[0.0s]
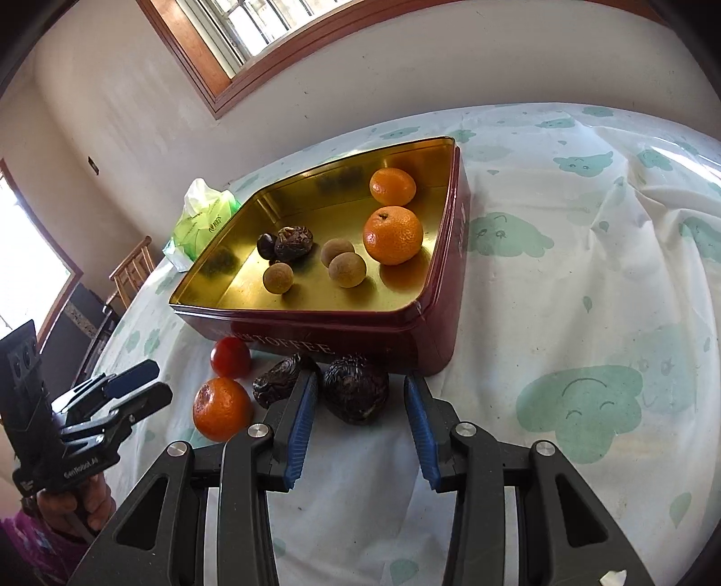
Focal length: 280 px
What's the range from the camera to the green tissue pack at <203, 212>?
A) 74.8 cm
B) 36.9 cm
B
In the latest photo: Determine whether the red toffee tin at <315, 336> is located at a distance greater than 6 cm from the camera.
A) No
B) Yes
B
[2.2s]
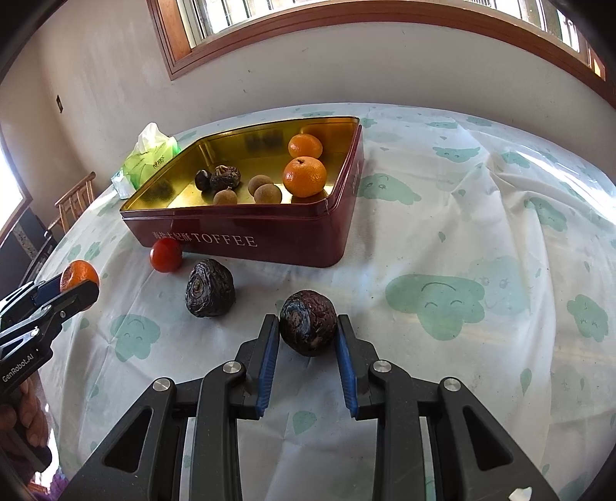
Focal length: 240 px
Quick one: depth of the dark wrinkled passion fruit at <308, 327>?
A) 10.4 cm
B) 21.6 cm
A
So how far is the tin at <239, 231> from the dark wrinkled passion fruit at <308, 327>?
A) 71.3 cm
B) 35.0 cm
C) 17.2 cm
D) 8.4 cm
D
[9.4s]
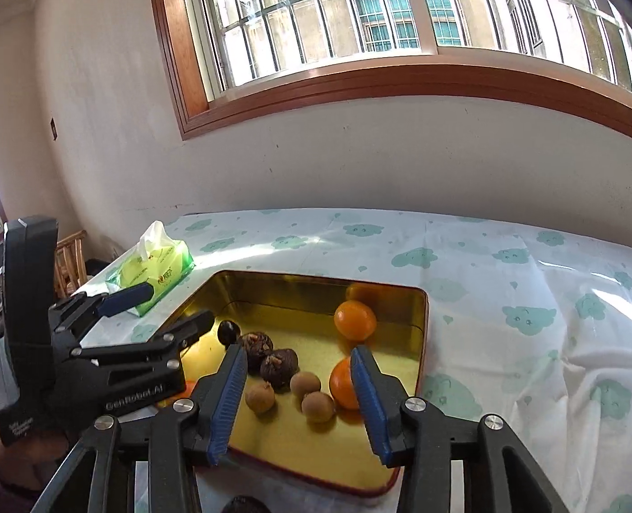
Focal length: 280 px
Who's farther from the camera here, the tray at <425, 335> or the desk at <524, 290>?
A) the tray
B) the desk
B
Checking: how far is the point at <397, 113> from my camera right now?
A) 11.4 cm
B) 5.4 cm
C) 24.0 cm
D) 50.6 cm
D
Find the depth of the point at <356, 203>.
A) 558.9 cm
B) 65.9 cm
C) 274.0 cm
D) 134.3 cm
B
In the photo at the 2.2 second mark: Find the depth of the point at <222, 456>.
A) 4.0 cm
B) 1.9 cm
A
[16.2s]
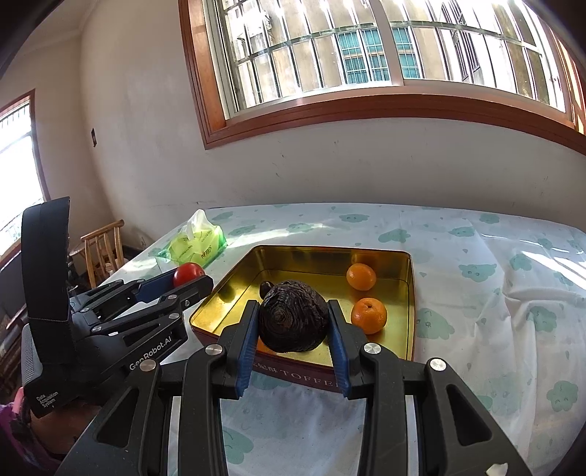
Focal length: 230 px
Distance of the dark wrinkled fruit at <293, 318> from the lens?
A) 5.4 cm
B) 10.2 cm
B
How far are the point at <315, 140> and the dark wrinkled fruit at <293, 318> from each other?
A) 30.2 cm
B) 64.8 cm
B
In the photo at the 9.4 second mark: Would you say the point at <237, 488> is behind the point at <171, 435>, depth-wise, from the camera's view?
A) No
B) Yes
B
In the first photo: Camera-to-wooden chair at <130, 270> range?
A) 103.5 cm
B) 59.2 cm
A
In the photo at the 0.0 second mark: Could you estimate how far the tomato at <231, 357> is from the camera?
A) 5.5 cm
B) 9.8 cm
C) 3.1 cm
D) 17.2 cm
D
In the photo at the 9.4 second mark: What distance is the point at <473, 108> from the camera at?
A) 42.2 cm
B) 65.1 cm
A
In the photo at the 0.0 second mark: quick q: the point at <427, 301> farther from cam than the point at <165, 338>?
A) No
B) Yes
A
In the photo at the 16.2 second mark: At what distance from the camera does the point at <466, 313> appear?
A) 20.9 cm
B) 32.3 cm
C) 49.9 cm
A
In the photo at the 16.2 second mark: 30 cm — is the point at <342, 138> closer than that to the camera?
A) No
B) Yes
A
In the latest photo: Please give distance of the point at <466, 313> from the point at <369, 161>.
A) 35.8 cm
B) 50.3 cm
B
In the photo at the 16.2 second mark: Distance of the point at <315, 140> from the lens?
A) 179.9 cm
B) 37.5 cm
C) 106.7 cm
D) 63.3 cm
D
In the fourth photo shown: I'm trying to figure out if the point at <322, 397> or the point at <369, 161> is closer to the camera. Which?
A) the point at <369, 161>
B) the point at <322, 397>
B
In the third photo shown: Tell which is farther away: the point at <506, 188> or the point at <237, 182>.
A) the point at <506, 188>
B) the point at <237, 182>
B
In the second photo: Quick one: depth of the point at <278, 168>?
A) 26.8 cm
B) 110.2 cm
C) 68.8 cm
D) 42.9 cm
A
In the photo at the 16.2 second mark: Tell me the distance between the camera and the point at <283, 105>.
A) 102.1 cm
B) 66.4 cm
B
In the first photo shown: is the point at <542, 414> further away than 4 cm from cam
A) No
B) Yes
B
